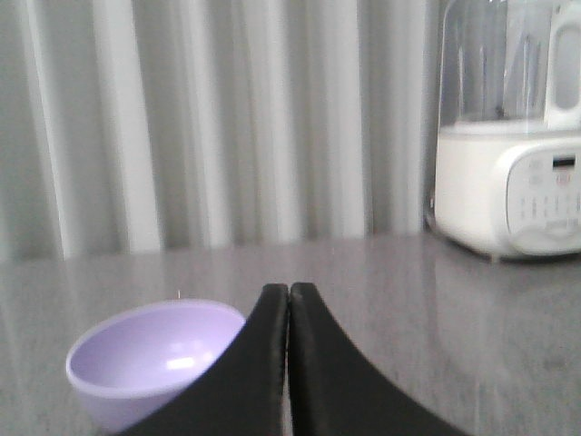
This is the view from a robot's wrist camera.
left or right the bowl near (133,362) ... Left
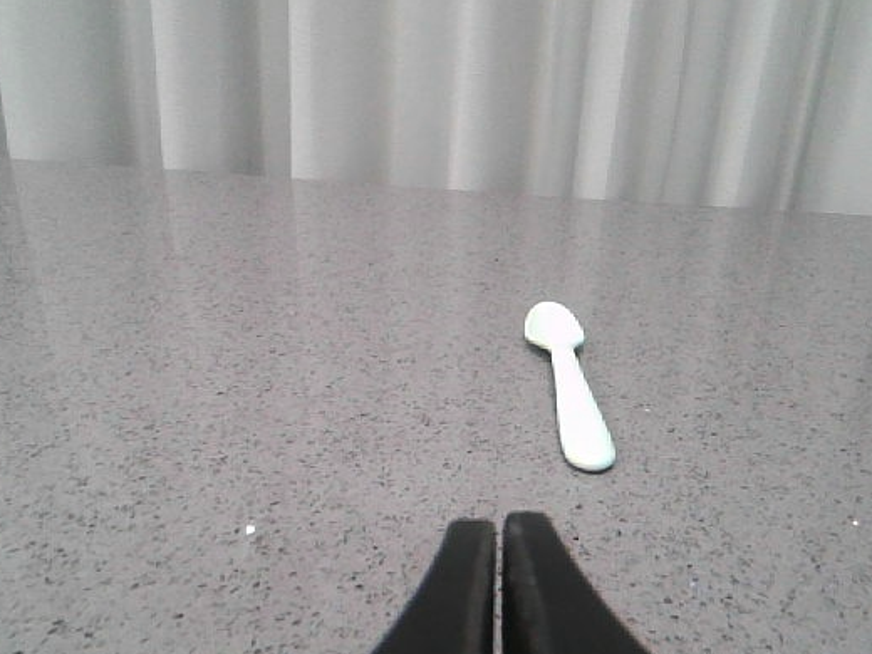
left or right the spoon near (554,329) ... Right
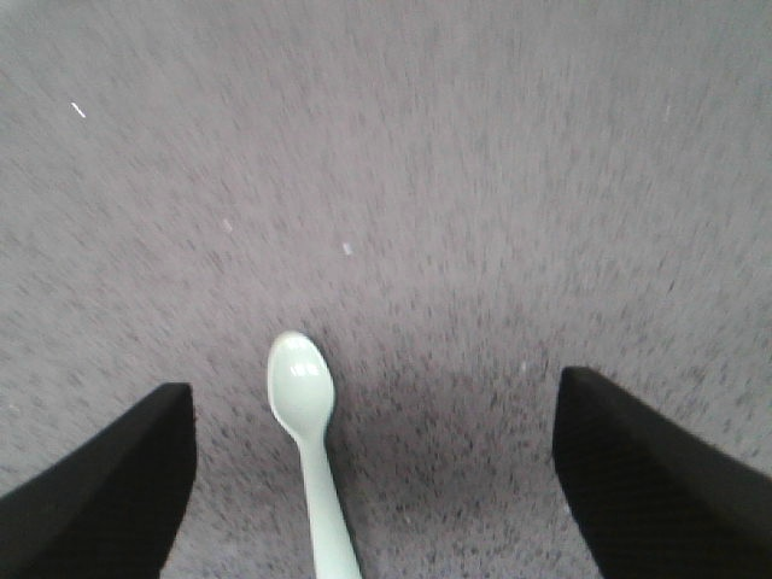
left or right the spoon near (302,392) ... Left
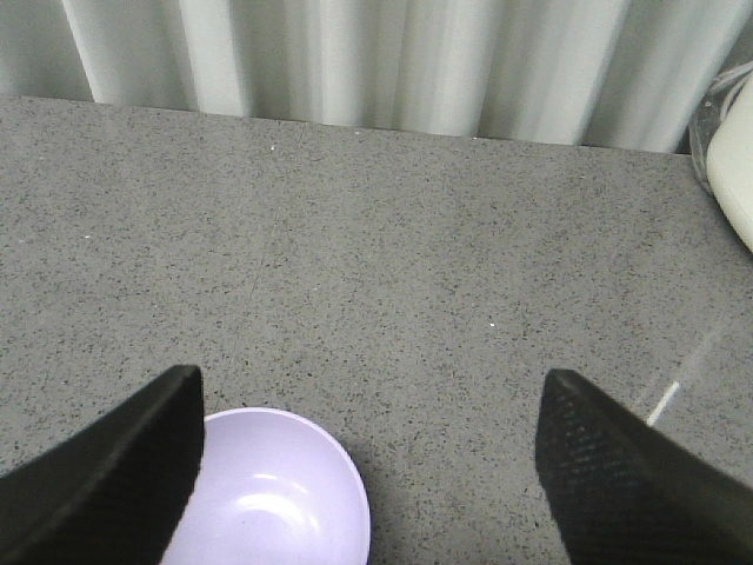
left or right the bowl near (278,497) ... Left
